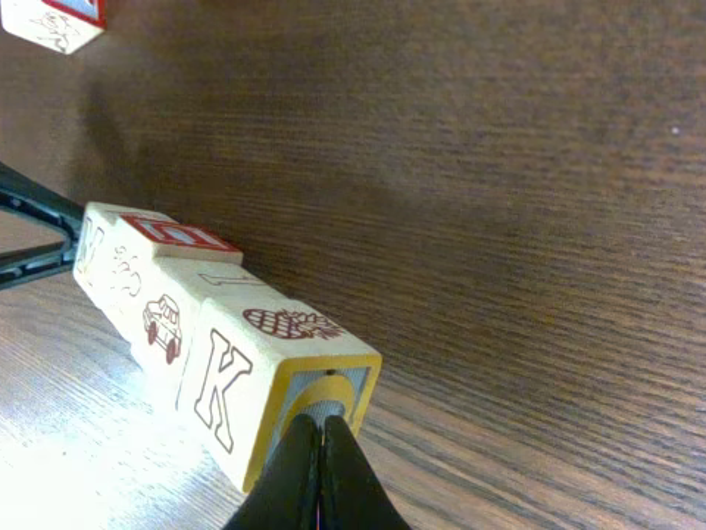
Question: Please report the left/right offset of the bee block at (278, 365) from the gripper. (Unit: cm)
Answer: Left by 0.7 centimeters.

Question: Before grasping, in my camera's picture, do I need to go up or down to point straight at the bee block at (278, 365)?
(A) up
(B) down
Answer: A

